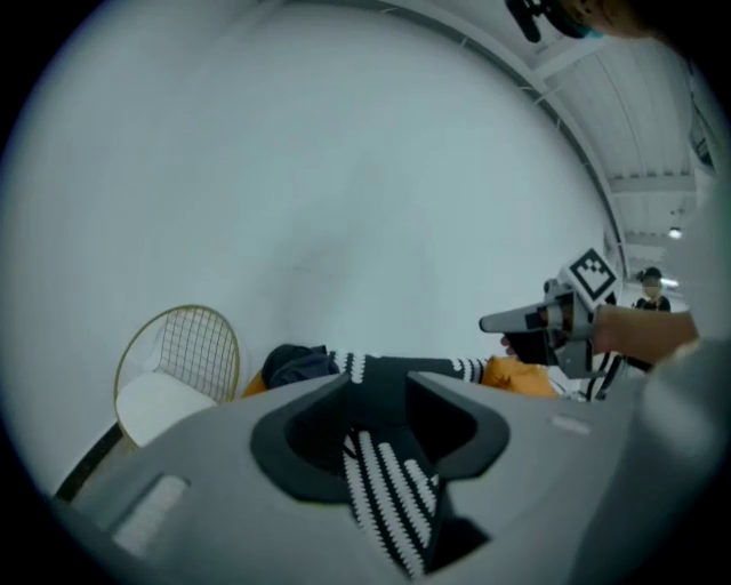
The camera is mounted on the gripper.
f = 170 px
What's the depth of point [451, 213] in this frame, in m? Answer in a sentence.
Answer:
The depth is 0.668 meters.
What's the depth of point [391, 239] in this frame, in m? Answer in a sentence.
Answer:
The depth is 0.646 meters.
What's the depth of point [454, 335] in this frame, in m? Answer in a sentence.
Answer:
The depth is 0.772 meters.
